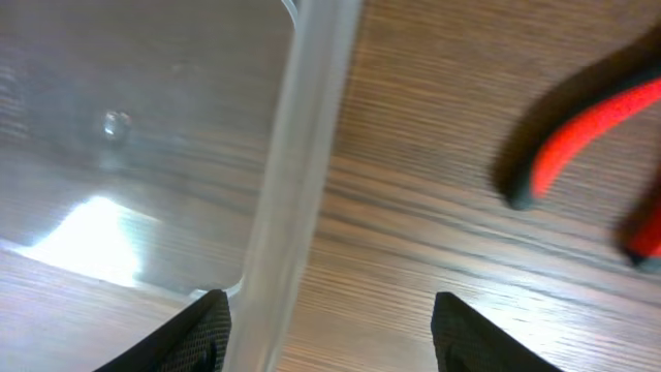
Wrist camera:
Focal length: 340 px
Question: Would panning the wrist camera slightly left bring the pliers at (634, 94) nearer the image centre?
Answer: No

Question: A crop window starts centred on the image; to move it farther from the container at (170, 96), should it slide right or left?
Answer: Right

